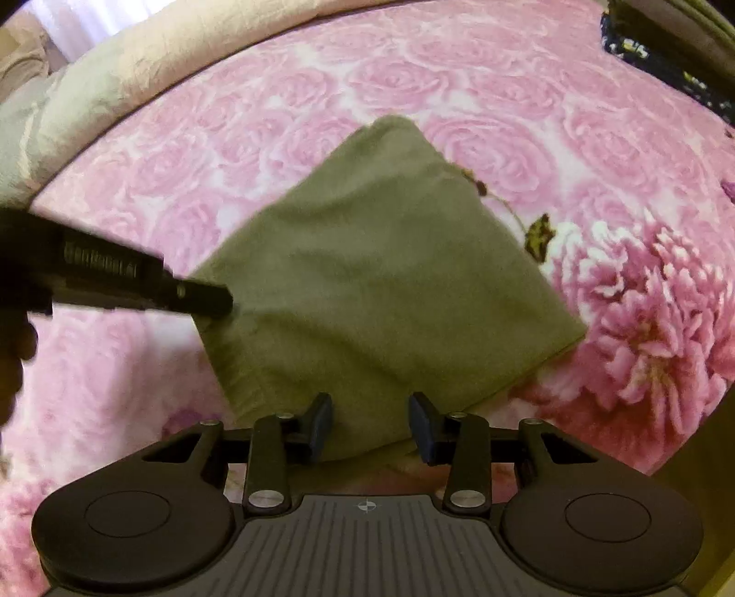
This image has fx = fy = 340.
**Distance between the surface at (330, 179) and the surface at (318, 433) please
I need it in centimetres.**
17.0 centimetres.

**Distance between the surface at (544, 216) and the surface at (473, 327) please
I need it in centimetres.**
13.0 centimetres.

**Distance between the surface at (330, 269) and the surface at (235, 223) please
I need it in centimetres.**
13.3 centimetres.

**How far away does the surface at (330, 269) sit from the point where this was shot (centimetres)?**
19.2 centimetres.

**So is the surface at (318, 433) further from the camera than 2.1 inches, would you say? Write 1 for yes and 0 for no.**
1

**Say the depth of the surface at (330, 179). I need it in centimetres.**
21.3 centimetres.

